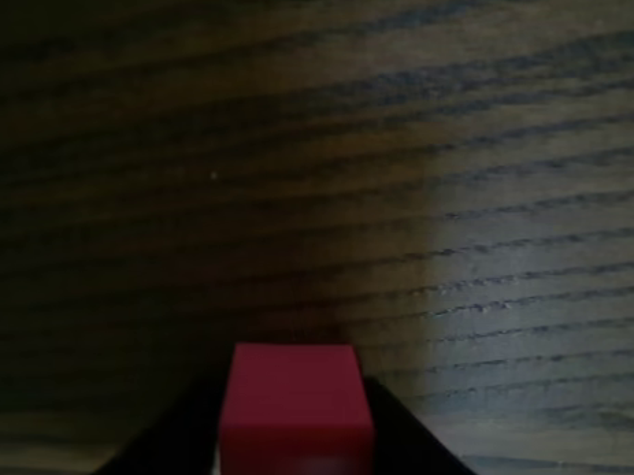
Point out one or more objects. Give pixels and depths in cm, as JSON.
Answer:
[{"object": "small red cube", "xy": [296, 400], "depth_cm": 7.7}]

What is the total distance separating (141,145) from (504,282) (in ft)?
0.271

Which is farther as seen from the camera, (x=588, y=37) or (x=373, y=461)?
(x=588, y=37)

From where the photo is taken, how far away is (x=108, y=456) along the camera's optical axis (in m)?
0.103

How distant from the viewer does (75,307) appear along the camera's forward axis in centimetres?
9.3

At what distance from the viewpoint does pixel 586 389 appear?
10.9cm

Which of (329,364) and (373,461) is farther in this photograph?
(329,364)

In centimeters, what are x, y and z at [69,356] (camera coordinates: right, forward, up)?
(-5.6, 9.6, -2.7)

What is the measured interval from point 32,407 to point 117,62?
0.264 feet

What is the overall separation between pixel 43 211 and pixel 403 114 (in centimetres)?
7.6

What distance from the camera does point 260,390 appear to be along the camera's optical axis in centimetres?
7.9

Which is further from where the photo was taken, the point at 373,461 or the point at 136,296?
the point at 136,296

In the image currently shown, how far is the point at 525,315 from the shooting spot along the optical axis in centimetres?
10.3

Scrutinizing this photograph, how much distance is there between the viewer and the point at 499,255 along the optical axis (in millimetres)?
99

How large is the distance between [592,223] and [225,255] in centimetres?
7.9

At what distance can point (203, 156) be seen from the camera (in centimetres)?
8.8

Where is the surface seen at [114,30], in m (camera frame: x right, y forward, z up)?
(-0.039, 0.081, 0.039)

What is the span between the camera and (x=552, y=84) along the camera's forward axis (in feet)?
0.299
